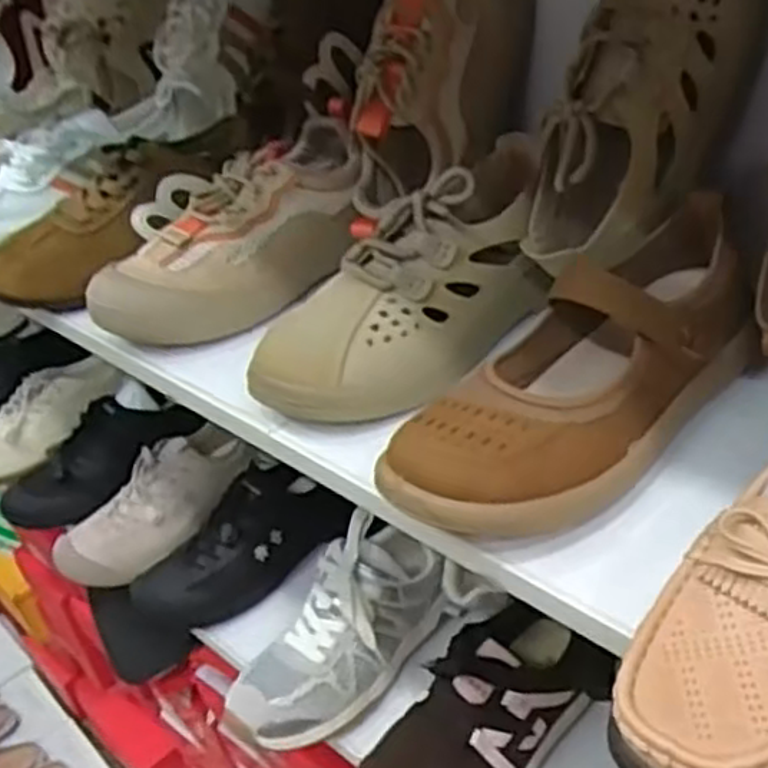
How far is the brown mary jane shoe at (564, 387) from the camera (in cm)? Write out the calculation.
Opposite edges: (399, 508), (722, 199)
Physical span across the line of sight: about 22.7 cm
Span in the image = sqrt((722 - 399)^2 + (508 - 199)^2) = 447 px
Focal length: about 920 px
Distance from the camera = focal length * physical span / span in the image = 920 * 22.7 / 447 = 46.7 cm
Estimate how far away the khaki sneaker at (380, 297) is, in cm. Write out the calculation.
Opposite edges: (254, 398), (537, 145)
Physical span across the line of sight: about 22.9 cm
Span in the image = sqrt((537 - 254)^2 + (398 - 145)^2) = 380 px
Distance from the camera = focal length * physical span / span in the image = 920 * 22.9 / 380 = 55.4 cm
